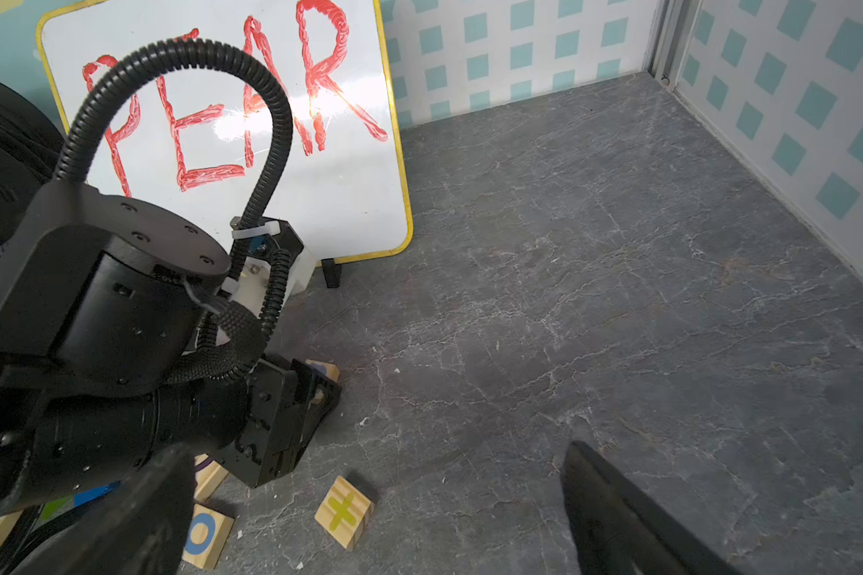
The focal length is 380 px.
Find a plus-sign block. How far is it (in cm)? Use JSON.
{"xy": [344, 513], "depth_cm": 25.4}
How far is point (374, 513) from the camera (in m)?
0.262
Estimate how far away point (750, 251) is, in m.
0.313
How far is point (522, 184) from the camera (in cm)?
43.0
